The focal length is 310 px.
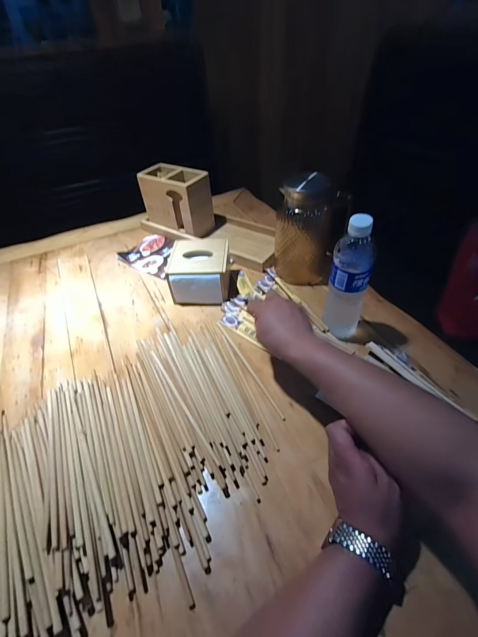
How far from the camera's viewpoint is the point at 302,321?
0.433 metres

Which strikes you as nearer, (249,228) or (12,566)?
(12,566)

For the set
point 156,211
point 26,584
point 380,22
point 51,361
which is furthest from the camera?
point 380,22

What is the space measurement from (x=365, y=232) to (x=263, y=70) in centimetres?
124.8

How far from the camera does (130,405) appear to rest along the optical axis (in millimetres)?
475

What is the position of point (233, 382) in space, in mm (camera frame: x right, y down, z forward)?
(-8, 105, 510)

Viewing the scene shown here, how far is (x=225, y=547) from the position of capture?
360 mm

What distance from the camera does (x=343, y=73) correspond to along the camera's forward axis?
1313 millimetres

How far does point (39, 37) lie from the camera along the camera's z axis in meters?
1.122

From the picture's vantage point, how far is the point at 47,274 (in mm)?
777

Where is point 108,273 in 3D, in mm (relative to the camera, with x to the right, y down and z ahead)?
(-324, -112, 766)

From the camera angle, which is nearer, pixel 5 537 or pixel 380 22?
pixel 5 537

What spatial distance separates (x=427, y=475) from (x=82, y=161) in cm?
166.2

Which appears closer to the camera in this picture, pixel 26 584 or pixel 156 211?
pixel 26 584

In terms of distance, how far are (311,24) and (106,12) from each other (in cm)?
78.9

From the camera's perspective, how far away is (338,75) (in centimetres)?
131.2

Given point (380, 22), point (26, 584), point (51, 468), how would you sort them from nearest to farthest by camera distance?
point (26, 584) < point (51, 468) < point (380, 22)

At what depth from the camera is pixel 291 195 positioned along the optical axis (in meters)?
0.591

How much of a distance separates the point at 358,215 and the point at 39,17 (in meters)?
1.435

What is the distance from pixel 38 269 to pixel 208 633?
81.7 centimetres

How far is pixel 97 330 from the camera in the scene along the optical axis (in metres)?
0.626

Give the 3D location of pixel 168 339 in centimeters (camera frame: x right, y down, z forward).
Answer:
(-13.2, 3.9, 57.7)

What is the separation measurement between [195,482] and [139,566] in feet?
0.330
